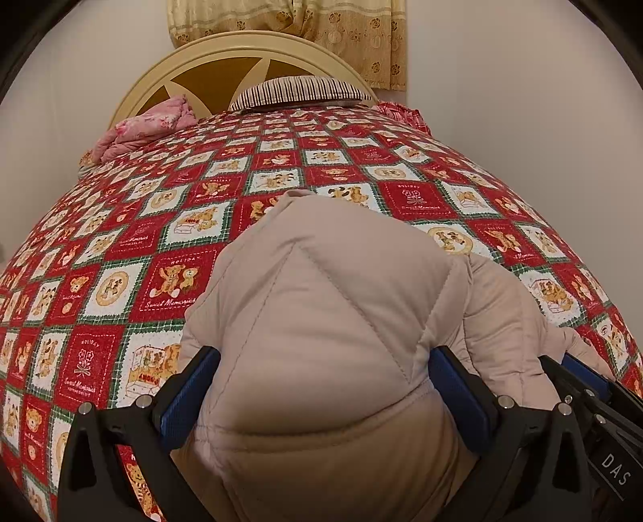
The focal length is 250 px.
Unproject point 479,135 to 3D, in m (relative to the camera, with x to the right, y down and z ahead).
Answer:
(0.939, -0.860, 1.108)

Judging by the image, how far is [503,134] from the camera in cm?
92.1

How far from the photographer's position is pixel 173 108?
2.841ft

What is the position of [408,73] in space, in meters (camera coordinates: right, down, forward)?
(0.498, -1.200, 1.038)

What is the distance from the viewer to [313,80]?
36.56 inches

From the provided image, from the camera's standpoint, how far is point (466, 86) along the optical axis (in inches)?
39.72

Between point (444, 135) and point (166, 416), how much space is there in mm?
1838

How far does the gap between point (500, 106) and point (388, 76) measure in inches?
25.68

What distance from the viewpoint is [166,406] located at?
0.200 feet

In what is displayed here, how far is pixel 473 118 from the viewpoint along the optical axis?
43.03 inches

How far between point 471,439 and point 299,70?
141.0 cm

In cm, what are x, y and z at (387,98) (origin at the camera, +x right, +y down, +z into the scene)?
(36.2, -101.9, 112.5)

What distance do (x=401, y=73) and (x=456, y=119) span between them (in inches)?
19.73

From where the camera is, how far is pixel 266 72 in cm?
90.1

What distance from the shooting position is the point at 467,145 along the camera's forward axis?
1.245 m

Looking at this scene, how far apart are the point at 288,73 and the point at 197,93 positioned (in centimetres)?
47.4

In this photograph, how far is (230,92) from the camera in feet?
3.039
